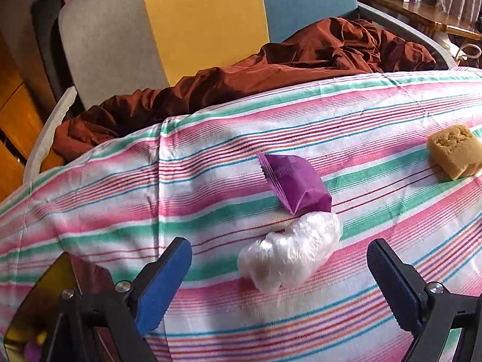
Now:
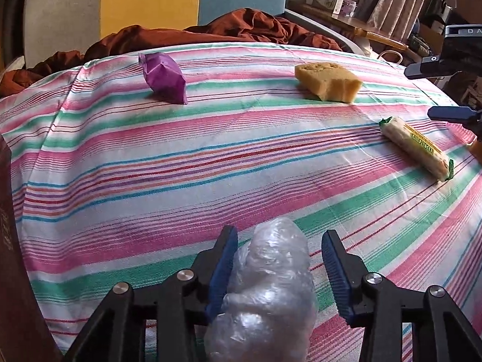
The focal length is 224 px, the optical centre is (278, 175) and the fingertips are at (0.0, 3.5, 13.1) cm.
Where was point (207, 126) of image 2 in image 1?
[364, 256]
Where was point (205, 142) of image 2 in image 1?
[366, 280]
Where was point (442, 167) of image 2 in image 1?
out of view
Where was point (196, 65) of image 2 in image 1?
[317, 135]
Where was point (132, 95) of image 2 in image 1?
[256, 203]
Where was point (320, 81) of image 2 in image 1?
[457, 167]
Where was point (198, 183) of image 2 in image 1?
[367, 329]
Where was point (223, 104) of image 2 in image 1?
[370, 214]
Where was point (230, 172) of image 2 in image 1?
[390, 315]
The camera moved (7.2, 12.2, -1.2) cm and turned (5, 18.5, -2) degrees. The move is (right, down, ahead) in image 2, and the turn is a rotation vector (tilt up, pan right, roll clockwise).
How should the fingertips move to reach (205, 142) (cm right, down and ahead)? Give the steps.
Same point in image 1: (366, 280)
Lens distortion: too large to triangulate
Estimated depth ≈ 16.7 cm
Right of the camera ≈ -5.7 cm
Down from the camera ≈ -2.6 cm
From the fingertips = (right, down, depth) - fingertips = (-5.7, -2.6, 16.7) - (0.0, 3.5, 13.1) = (-5.7, -6.1, 3.6) cm
Would closing now pinch that exact spot? no
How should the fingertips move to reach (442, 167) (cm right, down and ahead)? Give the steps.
Same point in image 1: out of view, so can't triangulate
Estimated depth ≈ 20.1 cm
Right of the camera ≈ 18.3 cm
Down from the camera ≈ -0.8 cm
From the fingertips = (right, down, depth) - fingertips = (18.3, -0.8, 20.1) - (0.0, 3.5, 13.1) = (18.3, -4.3, 7.0) cm
Would closing now pinch that exact spot? no
